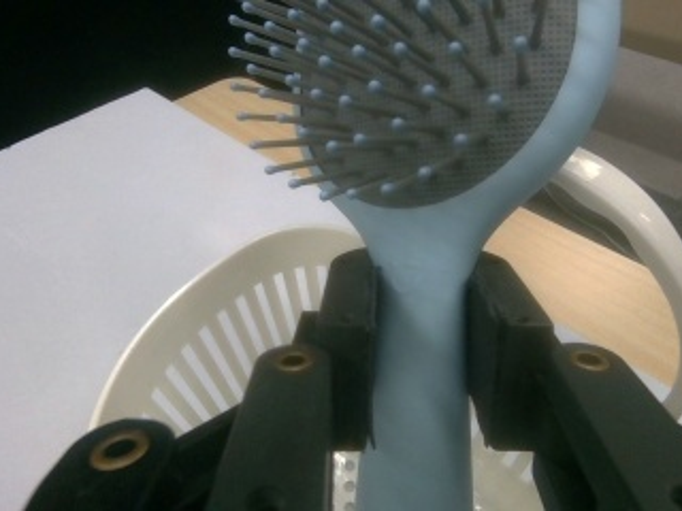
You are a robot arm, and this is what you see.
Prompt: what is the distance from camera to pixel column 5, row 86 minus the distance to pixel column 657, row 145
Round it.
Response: about -106 centimeters

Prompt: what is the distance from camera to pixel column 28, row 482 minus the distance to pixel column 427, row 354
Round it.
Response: about 13 centimeters

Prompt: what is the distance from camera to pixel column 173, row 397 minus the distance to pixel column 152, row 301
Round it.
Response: about -13 centimeters

